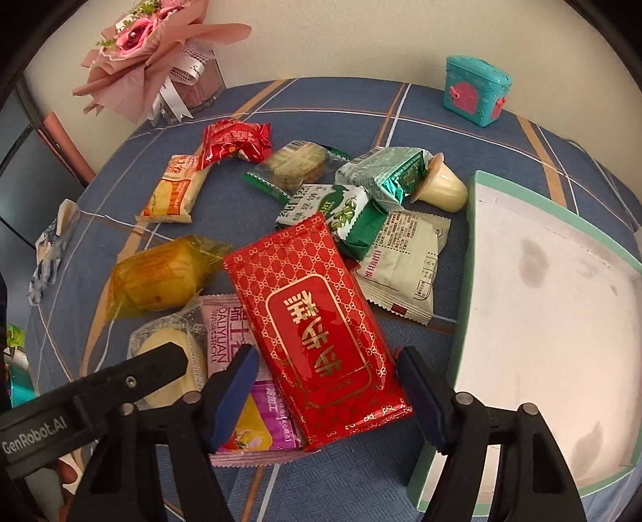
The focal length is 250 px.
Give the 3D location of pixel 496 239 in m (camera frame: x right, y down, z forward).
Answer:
(0.134, -0.034, 0.158)

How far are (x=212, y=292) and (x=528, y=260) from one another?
0.249 metres

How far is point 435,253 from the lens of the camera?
0.475 feet

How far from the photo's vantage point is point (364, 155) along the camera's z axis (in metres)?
0.180

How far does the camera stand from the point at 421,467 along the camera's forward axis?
0.098 meters

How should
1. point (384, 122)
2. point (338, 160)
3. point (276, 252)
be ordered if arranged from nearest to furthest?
point (276, 252), point (338, 160), point (384, 122)

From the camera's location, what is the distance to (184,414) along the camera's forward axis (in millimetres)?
62

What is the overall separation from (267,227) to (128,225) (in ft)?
0.665

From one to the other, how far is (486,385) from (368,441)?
3.16 inches

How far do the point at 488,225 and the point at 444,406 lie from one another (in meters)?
0.158

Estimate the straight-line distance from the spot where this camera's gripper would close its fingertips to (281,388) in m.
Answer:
0.033

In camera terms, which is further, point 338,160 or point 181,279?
point 338,160

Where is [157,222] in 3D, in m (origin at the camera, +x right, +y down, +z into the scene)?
(-0.167, -0.060, 0.199)

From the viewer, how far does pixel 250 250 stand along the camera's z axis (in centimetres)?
12.9

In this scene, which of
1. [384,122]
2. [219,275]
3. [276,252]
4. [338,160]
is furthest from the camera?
[384,122]

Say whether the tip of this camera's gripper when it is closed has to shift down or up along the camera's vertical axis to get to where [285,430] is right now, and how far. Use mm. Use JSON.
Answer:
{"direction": "down", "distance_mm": 36}

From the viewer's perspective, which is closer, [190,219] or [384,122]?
[190,219]

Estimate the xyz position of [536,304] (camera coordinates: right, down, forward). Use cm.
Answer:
(15.7, 1.6, 13.3)

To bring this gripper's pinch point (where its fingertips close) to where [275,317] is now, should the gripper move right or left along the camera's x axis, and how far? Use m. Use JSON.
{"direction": "left", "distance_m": 0.025}

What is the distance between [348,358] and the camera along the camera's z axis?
10.8 centimetres

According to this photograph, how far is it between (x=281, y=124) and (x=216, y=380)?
0.291m

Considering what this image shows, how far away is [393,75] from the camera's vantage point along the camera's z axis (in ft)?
0.951

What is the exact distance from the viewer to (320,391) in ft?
0.346

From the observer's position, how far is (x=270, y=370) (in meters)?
0.114

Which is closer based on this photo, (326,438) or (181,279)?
(326,438)

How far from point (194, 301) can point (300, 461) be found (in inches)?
4.67

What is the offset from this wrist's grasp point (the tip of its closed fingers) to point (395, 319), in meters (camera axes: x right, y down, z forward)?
(0.042, -0.014, 0.019)
